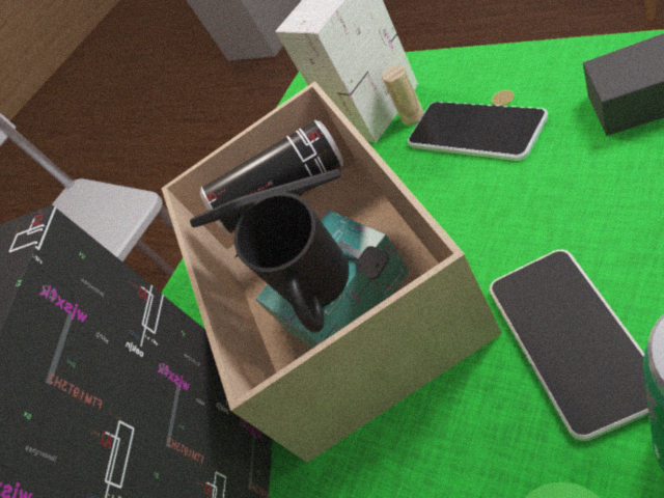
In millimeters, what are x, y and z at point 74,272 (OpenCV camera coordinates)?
(-161, 15, 368)

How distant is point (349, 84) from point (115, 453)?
1.472ft

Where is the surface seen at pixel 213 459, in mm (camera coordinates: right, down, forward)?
(-90, 159, 447)

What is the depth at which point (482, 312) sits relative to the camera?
0.467m

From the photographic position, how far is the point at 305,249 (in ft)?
1.419

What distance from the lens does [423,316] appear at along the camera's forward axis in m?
0.440

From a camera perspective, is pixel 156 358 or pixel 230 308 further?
pixel 230 308

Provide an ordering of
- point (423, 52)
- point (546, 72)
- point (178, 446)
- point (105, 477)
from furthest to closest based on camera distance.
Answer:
1. point (423, 52)
2. point (546, 72)
3. point (178, 446)
4. point (105, 477)

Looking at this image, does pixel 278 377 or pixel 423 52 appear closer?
pixel 278 377

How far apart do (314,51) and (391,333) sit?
33.7 centimetres

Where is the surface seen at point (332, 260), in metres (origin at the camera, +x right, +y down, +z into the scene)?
(0.000, 0.010, 0.475)

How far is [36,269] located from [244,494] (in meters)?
0.247

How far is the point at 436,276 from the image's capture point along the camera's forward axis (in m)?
0.416

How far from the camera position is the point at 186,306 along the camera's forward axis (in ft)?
2.263

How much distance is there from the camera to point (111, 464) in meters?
0.355

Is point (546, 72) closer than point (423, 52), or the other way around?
point (546, 72)

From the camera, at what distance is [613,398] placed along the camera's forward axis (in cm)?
42.2

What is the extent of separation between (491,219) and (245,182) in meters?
0.238

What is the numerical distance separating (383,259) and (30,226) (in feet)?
0.895

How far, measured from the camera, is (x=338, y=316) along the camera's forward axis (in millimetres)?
522

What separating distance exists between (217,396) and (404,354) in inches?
6.04

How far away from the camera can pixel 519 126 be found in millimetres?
614

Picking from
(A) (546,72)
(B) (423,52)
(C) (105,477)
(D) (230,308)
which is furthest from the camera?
(B) (423,52)
